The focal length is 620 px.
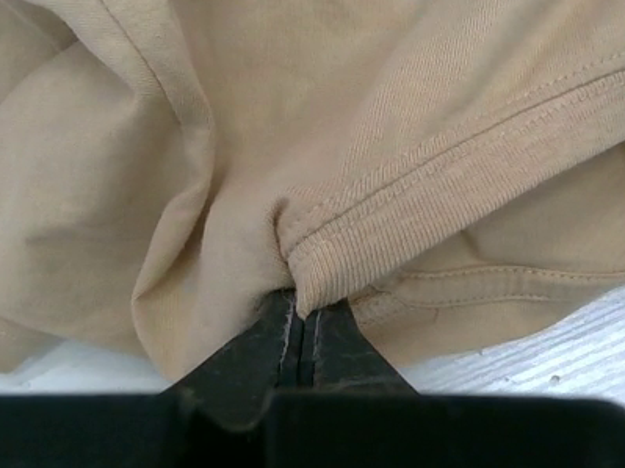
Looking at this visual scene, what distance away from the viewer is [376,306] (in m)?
0.179

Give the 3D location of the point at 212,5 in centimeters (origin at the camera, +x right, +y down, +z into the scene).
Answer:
(-3.0, -6.8, 18.2)

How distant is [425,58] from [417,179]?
0.031m

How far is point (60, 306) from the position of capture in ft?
0.677

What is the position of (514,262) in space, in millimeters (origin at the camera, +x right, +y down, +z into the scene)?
(61, 8, 183)

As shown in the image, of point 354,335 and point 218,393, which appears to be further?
point 354,335

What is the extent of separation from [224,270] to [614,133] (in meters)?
0.099

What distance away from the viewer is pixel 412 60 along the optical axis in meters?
0.145

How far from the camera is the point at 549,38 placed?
145 mm

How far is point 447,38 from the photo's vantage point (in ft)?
0.473

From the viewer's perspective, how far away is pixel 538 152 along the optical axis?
139 millimetres

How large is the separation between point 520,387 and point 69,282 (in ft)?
0.524

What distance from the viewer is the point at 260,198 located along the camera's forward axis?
0.142 meters

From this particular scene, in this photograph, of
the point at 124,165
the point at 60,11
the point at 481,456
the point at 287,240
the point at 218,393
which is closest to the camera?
the point at 481,456

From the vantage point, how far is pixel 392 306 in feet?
0.596

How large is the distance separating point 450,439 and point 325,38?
0.579 feet

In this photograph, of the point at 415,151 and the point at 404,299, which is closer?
the point at 415,151

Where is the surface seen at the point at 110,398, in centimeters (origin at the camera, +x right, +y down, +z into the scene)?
(-1.2, 1.0, 3.6)

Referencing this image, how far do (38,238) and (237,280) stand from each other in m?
0.080

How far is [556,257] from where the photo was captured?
18.4cm

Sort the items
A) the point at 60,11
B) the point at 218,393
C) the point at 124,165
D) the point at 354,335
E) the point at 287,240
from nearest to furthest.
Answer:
1. the point at 218,393
2. the point at 354,335
3. the point at 287,240
4. the point at 60,11
5. the point at 124,165

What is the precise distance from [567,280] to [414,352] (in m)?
0.053

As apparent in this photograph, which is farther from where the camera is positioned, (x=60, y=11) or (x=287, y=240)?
(x=60, y=11)
